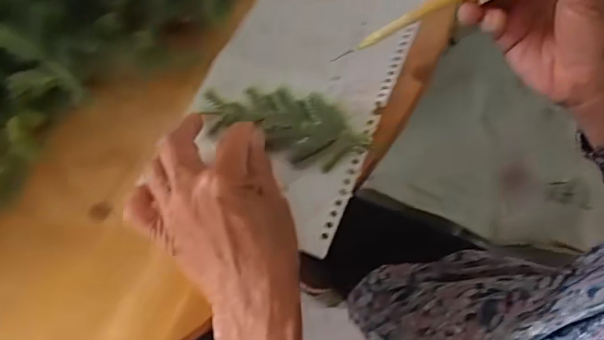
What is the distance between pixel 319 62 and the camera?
1.261 ft

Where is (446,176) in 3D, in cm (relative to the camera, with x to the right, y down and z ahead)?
(29.2, 1.2, 99.4)

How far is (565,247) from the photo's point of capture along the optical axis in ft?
3.11

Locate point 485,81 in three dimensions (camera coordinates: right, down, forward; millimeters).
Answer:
(352, -170, 945)

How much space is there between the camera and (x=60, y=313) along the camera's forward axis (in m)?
0.31

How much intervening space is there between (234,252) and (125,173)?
0.20 metres

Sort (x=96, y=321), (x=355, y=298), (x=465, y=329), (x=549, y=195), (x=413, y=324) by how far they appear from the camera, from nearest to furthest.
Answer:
1. (x=96, y=321)
2. (x=465, y=329)
3. (x=413, y=324)
4. (x=355, y=298)
5. (x=549, y=195)

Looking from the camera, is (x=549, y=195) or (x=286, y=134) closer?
(x=286, y=134)

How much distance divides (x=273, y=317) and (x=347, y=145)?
13.2 cm

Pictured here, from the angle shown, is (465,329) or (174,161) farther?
(465,329)

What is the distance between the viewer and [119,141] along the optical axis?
0.42 m

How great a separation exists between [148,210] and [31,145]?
0.10 m

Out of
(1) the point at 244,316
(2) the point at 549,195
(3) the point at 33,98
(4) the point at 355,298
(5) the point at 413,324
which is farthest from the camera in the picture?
(2) the point at 549,195

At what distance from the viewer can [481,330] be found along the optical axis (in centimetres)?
37.8

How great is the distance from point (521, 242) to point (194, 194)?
87.8cm

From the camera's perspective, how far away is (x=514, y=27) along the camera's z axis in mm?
334

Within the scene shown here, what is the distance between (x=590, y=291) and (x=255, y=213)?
7.67 inches

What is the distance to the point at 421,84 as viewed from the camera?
367 millimetres

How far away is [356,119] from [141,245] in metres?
0.17

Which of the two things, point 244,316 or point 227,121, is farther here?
point 227,121

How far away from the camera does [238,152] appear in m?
0.29

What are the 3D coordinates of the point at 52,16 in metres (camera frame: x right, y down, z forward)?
(-0.178, -0.109, 0.350)

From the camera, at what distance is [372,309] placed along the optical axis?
1.718 ft
